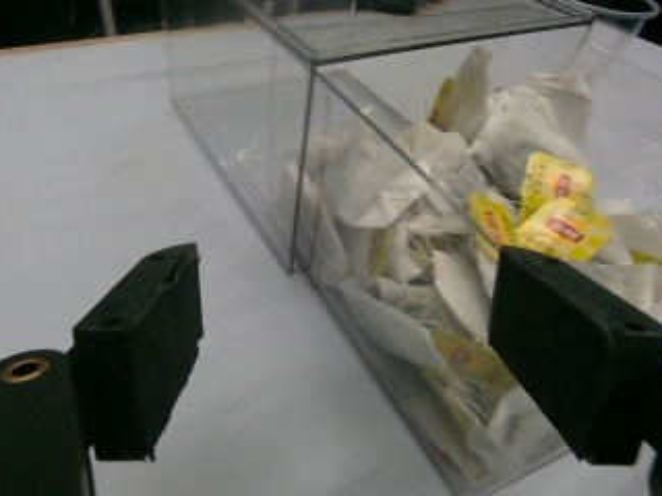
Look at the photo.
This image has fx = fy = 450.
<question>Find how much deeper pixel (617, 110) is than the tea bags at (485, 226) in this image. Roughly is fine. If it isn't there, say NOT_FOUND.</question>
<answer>About 24cm.</answer>
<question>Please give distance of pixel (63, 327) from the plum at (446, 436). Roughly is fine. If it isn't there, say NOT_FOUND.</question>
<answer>NOT_FOUND</answer>
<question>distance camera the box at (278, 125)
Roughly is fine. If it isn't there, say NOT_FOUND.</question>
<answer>I'd say 19cm.</answer>
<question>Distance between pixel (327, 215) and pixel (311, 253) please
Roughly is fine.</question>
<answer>They're about 3cm apart.</answer>
